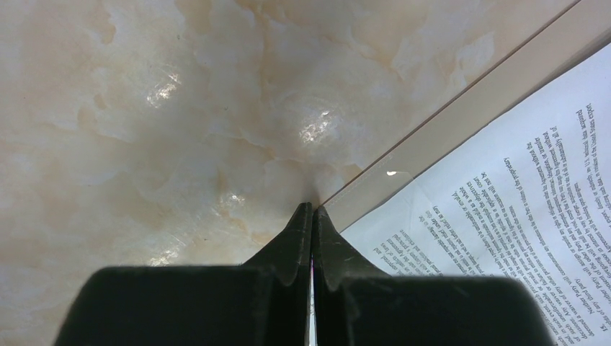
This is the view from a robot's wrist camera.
**Of the two, the surface at (x=96, y=198) and the file at (x=518, y=194), which one is farther back?
(a) the file at (x=518, y=194)
(b) the surface at (x=96, y=198)**
(a) the file at (x=518, y=194)

**Which is at less depth: the surface at (x=277, y=64) or the surface at (x=512, y=96)?
(a) the surface at (x=512, y=96)
(b) the surface at (x=277, y=64)**
(b) the surface at (x=277, y=64)

**Find the depth of the surface at (x=384, y=95).
(a) 26.6 centimeters
(b) 12.9 centimeters**
(b) 12.9 centimeters

